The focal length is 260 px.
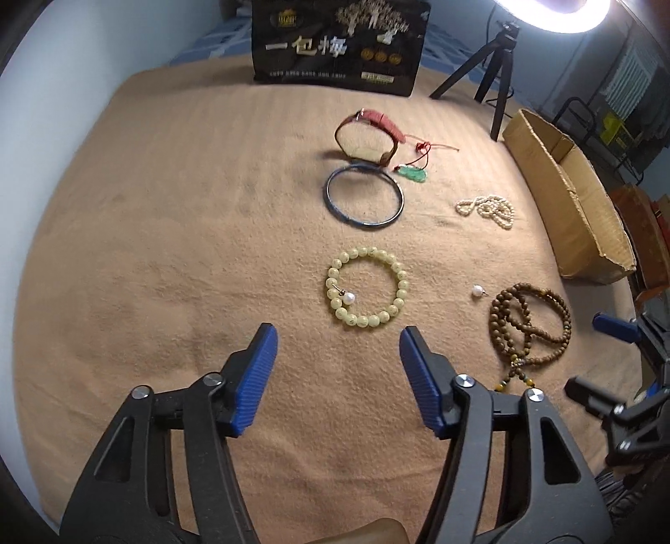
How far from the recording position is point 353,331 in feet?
0.556

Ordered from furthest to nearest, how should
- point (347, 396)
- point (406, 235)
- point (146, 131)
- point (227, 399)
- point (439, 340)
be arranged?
point (146, 131)
point (406, 235)
point (439, 340)
point (347, 396)
point (227, 399)

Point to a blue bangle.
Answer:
[364, 201]

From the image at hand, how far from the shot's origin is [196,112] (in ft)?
0.834

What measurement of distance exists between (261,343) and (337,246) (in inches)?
4.43

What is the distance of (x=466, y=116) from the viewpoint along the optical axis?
12.87 inches

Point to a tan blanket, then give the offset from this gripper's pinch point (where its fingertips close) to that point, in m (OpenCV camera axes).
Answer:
[168,234], offset (-0.139, -0.059, 0.051)

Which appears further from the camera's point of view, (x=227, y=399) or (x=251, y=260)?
(x=251, y=260)

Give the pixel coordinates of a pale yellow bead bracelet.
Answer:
[367,293]

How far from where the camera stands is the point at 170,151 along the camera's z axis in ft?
0.725

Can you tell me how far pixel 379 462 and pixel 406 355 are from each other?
0.316 ft

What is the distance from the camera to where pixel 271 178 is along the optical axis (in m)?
0.216

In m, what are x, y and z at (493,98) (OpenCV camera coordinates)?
(0.340, -0.355, 0.393)

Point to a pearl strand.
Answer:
(488, 209)

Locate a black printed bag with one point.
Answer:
[339,44]

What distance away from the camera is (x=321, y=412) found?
0.144m

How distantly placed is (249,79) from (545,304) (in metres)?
0.475

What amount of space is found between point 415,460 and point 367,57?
442 mm

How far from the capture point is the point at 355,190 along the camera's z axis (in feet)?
0.725

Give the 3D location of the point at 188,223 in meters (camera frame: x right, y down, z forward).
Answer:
(-0.122, -0.033, 0.188)

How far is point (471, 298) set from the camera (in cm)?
18.9

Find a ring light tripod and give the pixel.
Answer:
(505, 61)

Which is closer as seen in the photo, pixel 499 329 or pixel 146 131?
pixel 499 329
